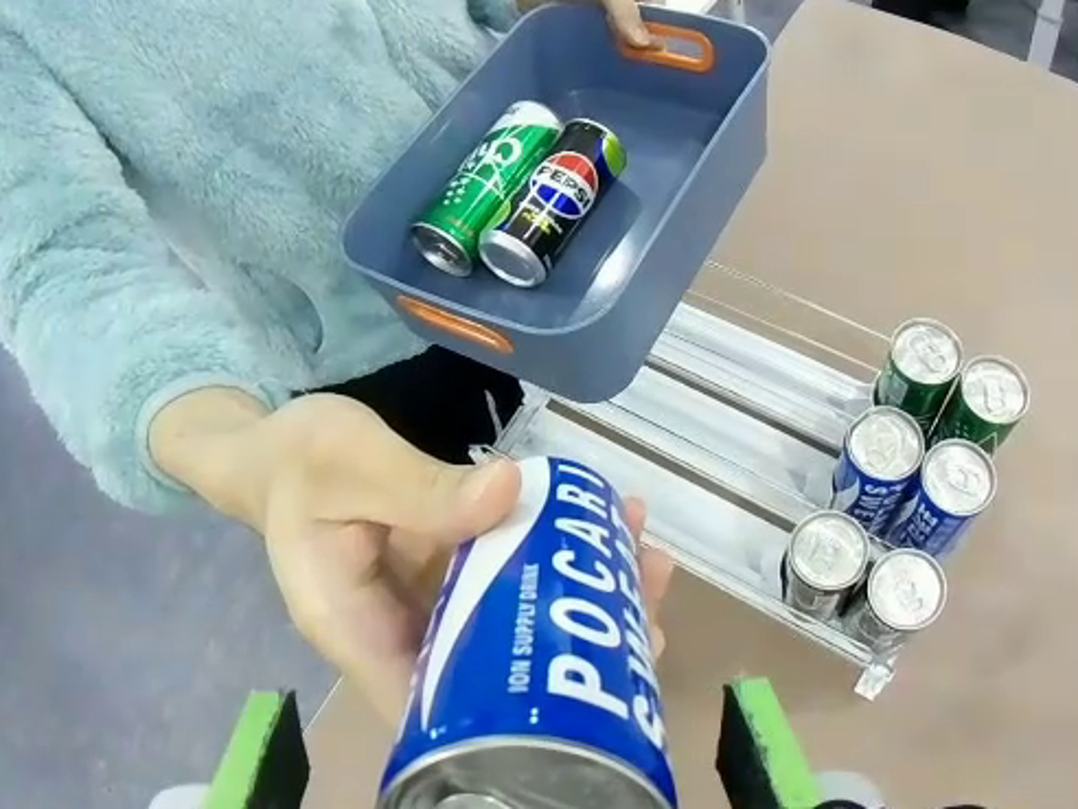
Find the true width of the Pepsi can at <526, 237>. Roughly is fine.
Answer: 4 cm wide.
Can you tell how far the blue Pocari Sweat can at <526, 788> is from the camera? Roughly is fine.
Answer: 11 cm.
Please estimate how far the green can at <526, 130> lies from the Pepsi can at <526, 237>. Roughly is fine.
Answer: 9 cm or so.
what is distance of the green can at <526, 130> to the camera
Roughly is fine.
Answer: That's 50 cm.
